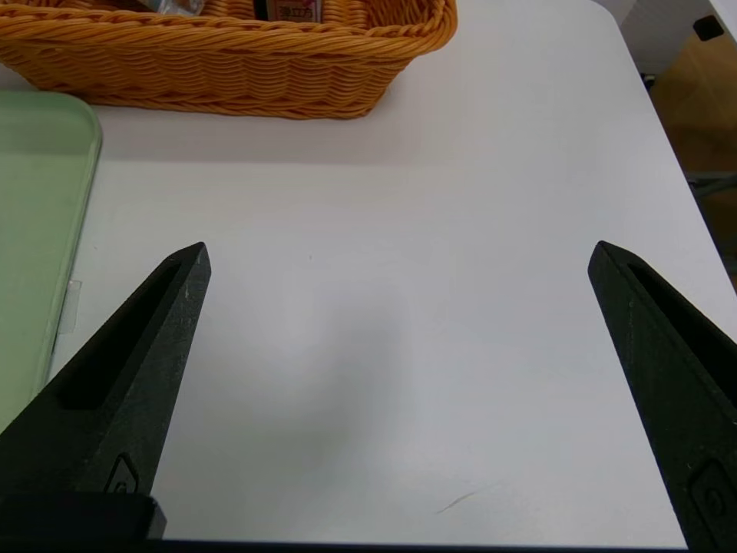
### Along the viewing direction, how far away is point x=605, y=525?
245 mm

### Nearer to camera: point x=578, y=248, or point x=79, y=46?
point x=79, y=46

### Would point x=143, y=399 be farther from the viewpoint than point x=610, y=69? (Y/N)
N

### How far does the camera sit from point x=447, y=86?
400 mm

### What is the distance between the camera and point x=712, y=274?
339 mm

